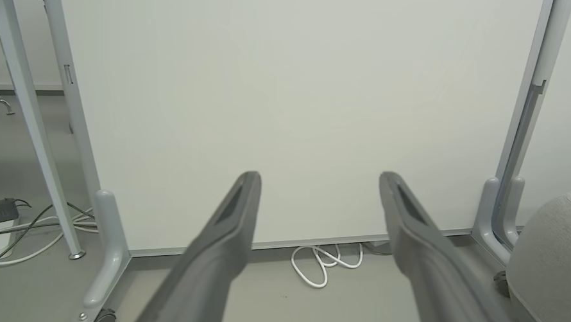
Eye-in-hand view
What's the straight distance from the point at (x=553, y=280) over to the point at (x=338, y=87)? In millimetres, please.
About 545 mm
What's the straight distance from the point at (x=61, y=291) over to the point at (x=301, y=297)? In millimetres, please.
About 575 mm
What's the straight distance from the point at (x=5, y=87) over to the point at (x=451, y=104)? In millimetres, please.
About 3408 mm
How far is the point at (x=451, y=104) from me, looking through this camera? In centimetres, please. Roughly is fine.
About 69 cm
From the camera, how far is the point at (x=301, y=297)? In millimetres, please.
About 756 mm
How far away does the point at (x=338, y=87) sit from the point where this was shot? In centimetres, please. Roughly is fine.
About 67 cm
